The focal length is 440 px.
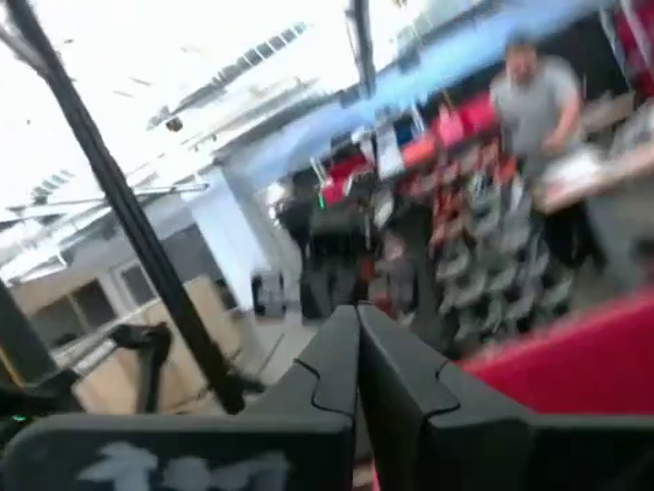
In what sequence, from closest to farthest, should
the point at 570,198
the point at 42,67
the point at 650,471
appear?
the point at 650,471
the point at 42,67
the point at 570,198

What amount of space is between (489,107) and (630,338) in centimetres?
206.5

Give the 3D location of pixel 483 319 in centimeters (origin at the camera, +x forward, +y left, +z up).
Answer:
(235.9, -82.4, -39.4)

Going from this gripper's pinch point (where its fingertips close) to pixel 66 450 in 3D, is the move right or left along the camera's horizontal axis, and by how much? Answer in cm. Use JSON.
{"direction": "left", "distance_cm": 2.8}

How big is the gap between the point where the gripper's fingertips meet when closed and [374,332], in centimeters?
2.2

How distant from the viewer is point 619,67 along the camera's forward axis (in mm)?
3960

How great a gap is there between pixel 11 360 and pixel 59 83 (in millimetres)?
2002

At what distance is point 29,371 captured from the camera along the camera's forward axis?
2.136 meters

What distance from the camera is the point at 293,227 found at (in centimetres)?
52.0

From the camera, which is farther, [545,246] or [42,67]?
[545,246]

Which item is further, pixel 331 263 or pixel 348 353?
pixel 331 263

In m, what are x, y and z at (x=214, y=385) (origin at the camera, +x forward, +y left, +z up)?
(0.729, 0.189, -0.234)

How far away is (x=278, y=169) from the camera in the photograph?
4.937m

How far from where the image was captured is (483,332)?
236.5 cm

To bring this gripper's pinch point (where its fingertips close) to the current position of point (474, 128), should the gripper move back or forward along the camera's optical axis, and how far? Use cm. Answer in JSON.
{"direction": "forward", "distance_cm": 213.6}

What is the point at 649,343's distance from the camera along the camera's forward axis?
410 millimetres

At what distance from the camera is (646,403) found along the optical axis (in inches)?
16.52

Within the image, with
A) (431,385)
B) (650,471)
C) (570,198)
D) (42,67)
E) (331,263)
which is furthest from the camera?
(570,198)

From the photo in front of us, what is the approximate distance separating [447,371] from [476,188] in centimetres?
229.1

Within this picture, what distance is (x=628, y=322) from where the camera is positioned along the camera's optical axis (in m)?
0.413

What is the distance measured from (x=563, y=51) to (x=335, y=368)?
15.800ft

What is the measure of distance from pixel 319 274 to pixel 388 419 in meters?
0.396

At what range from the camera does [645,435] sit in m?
0.035

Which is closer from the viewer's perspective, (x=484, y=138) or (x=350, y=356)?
(x=350, y=356)

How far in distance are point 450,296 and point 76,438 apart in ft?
7.961

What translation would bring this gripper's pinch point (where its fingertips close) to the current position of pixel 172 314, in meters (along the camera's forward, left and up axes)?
(0.605, 0.262, -0.094)

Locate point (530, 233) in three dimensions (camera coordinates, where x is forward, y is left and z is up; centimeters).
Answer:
(227.5, -103.4, 5.8)
